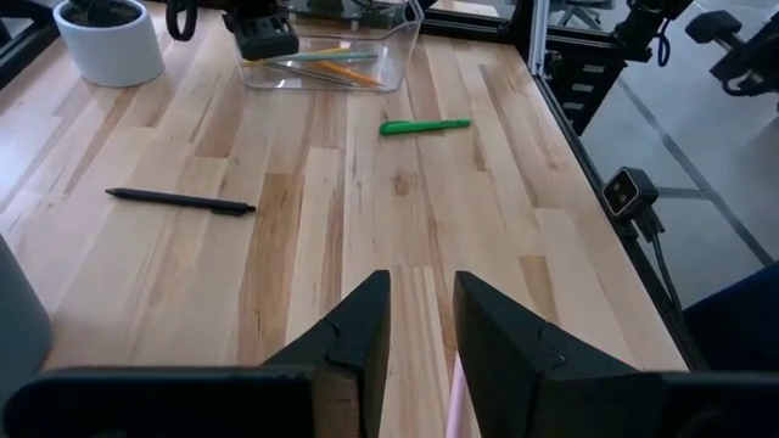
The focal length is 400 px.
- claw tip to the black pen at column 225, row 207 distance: 33.9 cm
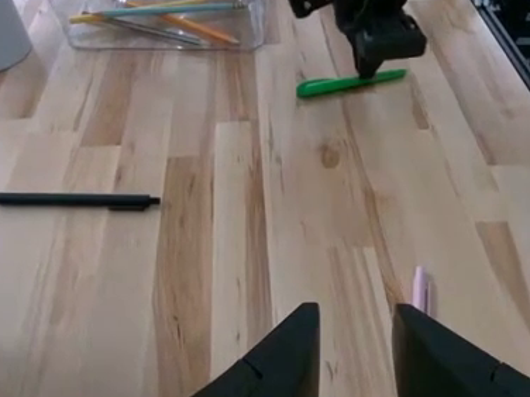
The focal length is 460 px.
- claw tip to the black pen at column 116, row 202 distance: 33.6 cm
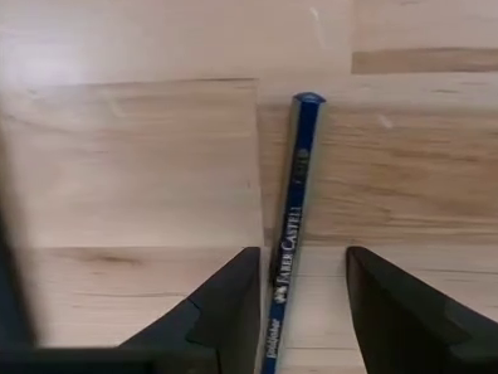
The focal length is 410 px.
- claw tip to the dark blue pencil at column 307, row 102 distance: 4.3 cm
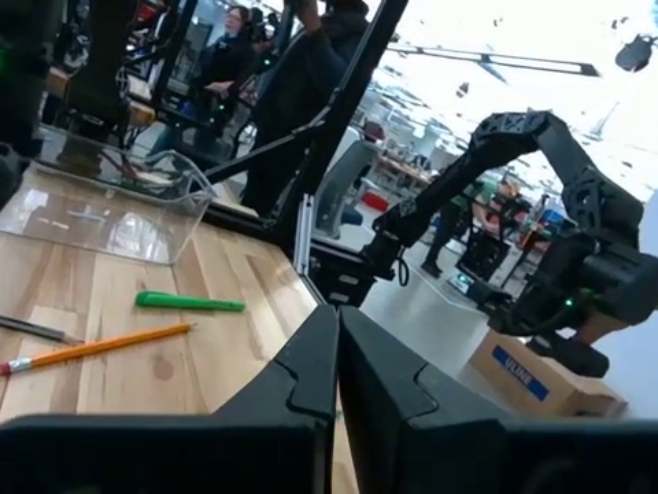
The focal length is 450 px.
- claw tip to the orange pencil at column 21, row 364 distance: 30.1 cm
